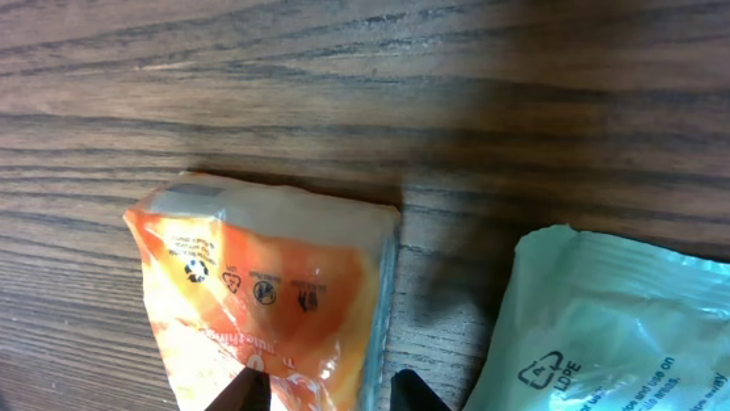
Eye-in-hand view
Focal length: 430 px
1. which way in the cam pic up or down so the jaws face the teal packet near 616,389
up
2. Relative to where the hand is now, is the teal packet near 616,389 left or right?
right
